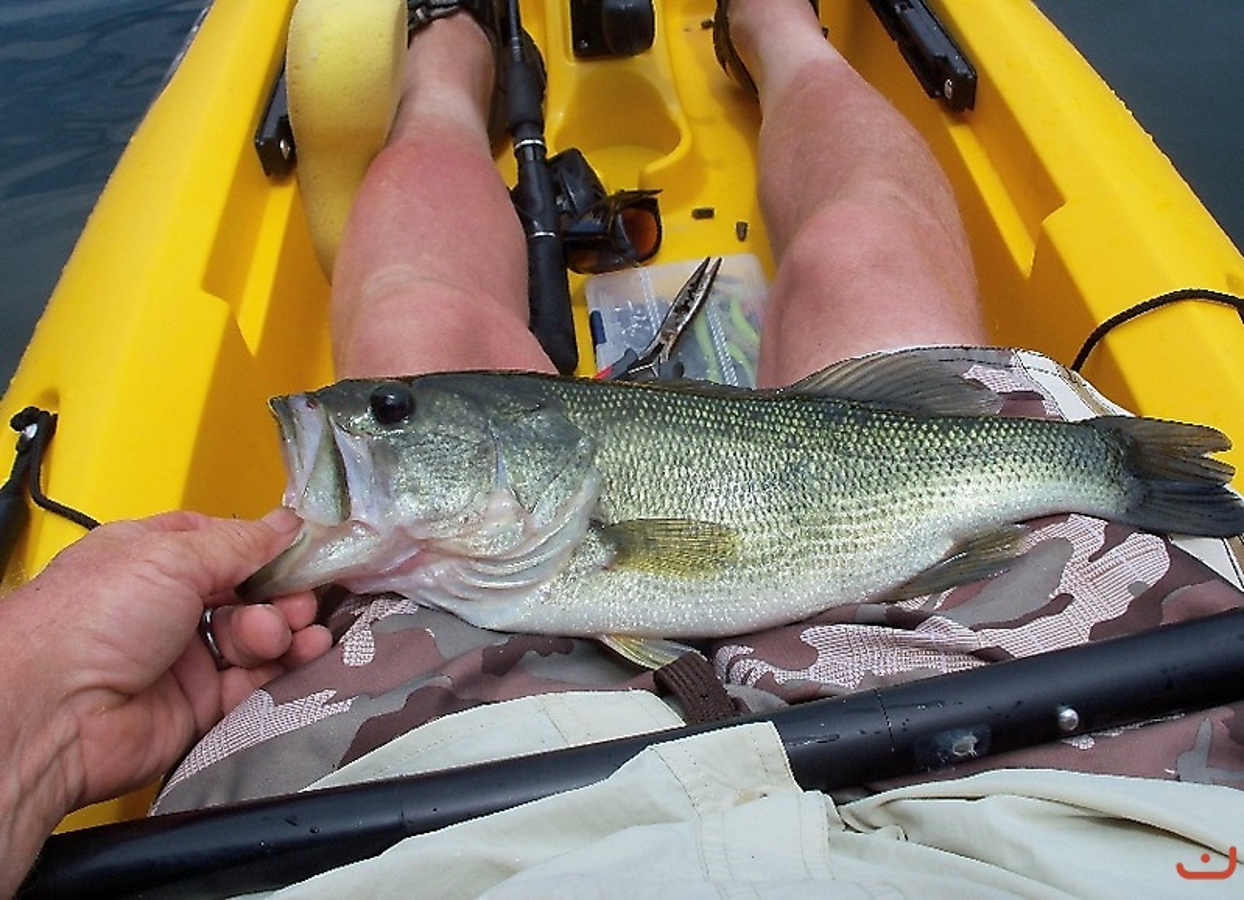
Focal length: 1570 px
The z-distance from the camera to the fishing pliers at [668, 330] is 93 centimetres.
